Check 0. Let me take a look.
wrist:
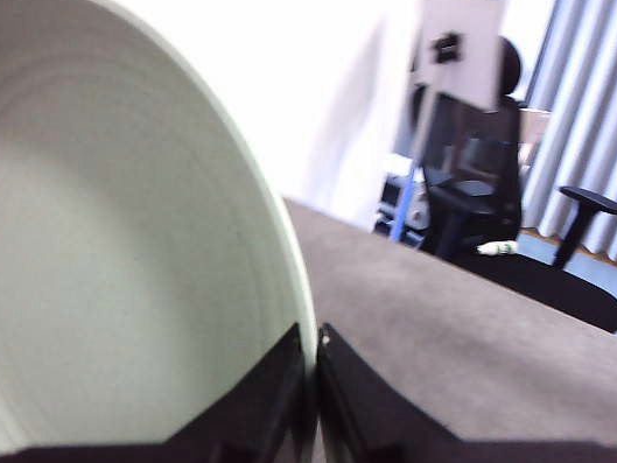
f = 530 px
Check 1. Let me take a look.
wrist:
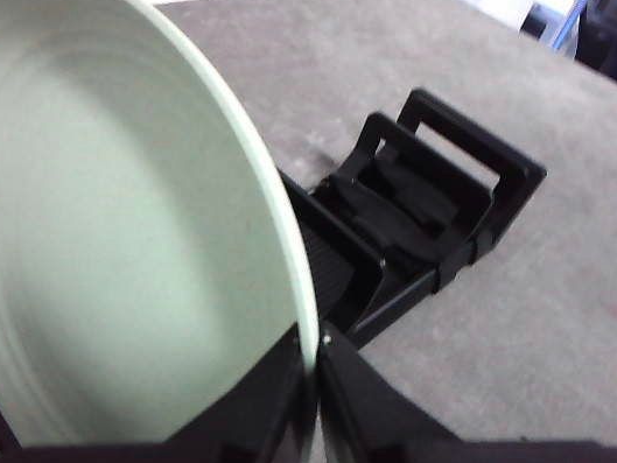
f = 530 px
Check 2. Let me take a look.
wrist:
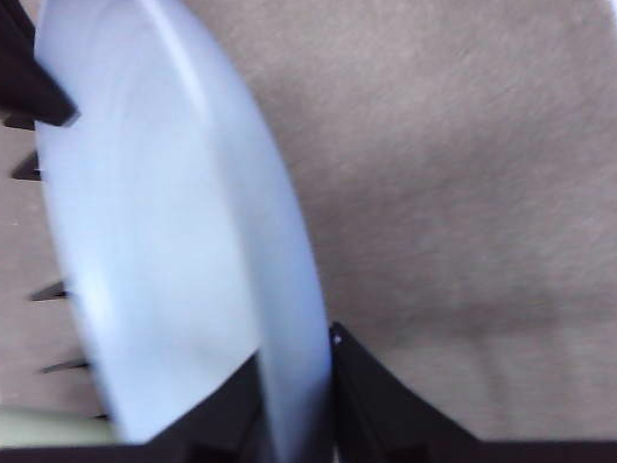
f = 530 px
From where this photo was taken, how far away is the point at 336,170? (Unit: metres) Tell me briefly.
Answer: Roughly 0.35 m from the viewpoint.
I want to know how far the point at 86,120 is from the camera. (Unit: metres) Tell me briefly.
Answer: About 0.20 m.
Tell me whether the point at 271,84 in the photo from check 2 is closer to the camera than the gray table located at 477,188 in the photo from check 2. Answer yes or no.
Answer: No
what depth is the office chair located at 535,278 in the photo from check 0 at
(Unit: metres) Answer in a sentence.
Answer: The camera is 1.69 m from the office chair located at 535,278 in the photo from check 0.
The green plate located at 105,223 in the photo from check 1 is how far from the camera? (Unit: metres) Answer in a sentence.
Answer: It's roughly 0.17 m from the lens.
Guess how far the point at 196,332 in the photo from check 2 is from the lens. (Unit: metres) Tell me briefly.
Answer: 0.19 m from the camera.
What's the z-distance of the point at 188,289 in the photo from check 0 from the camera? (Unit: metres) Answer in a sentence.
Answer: I'd say 0.17 m.
